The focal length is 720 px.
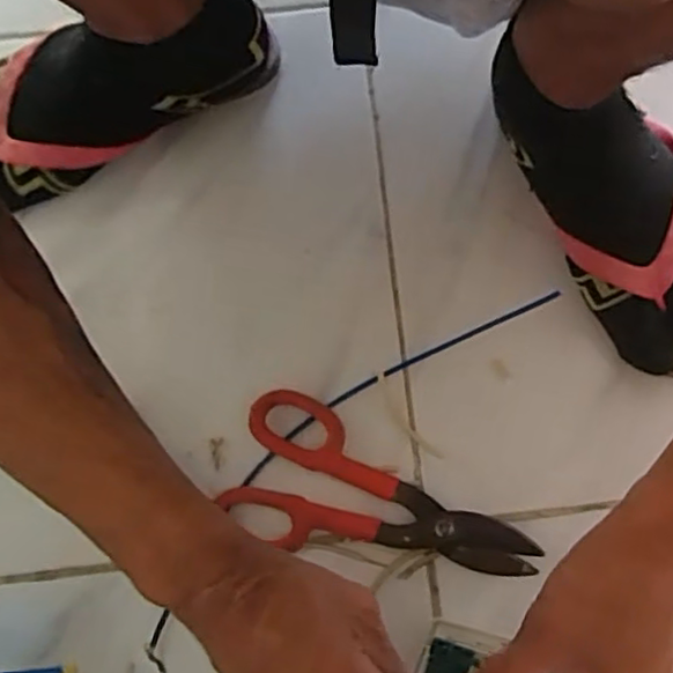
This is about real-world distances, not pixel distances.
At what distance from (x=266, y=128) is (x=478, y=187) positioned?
159 mm

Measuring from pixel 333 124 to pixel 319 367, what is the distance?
186mm

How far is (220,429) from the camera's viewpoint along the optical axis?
467 millimetres

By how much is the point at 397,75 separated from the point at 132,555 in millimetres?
389

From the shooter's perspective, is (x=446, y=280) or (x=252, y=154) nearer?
(x=446, y=280)

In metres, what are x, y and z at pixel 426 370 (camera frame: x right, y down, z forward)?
(0.060, 0.023, 0.470)

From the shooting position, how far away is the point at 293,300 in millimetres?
495

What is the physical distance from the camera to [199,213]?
532 millimetres

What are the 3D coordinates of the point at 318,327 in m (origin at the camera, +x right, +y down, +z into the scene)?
(-0.010, -0.004, 0.487)

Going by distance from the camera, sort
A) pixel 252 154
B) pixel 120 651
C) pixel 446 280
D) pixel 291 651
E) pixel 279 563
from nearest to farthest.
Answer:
pixel 291 651 < pixel 279 563 < pixel 120 651 < pixel 446 280 < pixel 252 154

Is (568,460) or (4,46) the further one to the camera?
(4,46)

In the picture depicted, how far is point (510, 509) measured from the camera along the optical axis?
0.428 meters

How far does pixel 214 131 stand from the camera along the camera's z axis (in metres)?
0.565

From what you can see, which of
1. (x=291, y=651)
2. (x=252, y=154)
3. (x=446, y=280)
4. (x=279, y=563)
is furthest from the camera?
(x=252, y=154)

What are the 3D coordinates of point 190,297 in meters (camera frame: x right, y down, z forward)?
(-0.094, -0.023, 0.503)

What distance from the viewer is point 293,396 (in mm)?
464

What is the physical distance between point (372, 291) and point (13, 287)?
9.44 inches

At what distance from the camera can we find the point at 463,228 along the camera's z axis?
505mm

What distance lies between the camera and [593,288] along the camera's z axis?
0.451 meters

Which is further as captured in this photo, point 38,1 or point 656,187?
point 38,1

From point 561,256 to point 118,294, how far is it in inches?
11.50

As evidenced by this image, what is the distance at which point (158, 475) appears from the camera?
0.326 m

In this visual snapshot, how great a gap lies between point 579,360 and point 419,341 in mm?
106
